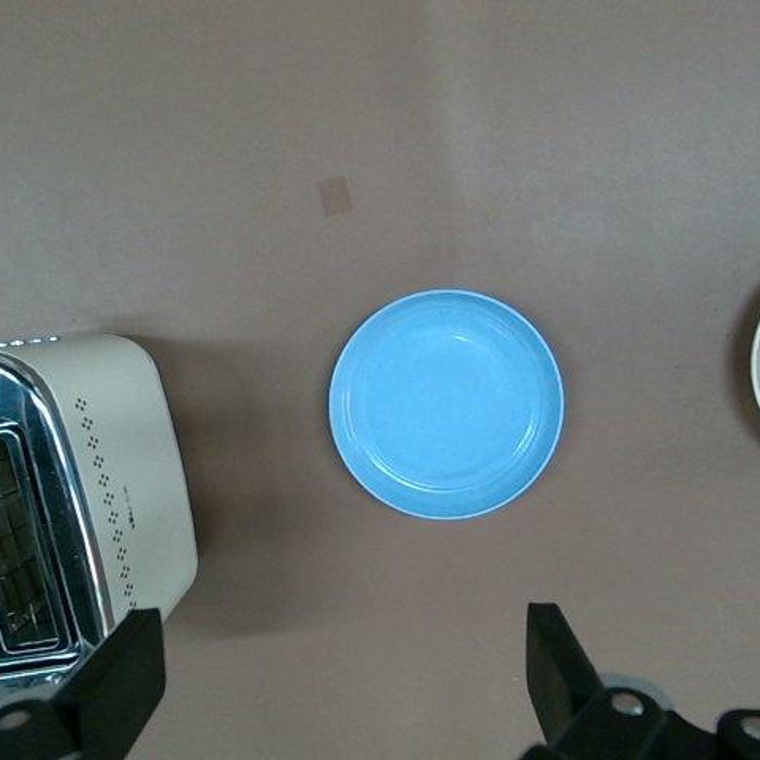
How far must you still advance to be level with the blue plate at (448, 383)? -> 0.374 metres
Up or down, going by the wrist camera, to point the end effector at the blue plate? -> up
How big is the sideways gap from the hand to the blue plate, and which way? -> 0.062 metres right
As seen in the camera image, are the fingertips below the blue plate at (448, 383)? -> yes
